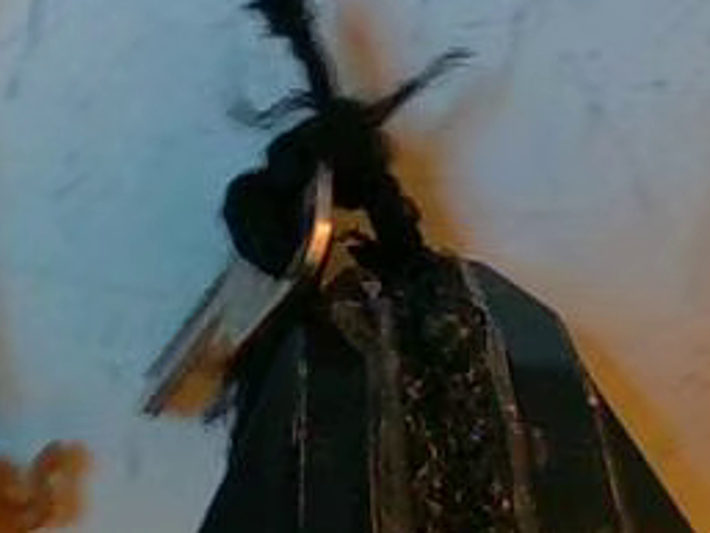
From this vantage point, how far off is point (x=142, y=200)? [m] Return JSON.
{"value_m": 0.121}
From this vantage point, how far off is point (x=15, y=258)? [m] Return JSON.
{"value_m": 0.126}
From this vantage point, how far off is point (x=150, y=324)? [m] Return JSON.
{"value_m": 0.128}
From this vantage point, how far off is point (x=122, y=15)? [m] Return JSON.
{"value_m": 0.112}
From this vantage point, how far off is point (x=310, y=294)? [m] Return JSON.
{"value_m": 0.099}
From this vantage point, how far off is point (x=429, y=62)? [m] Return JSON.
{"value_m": 0.112}
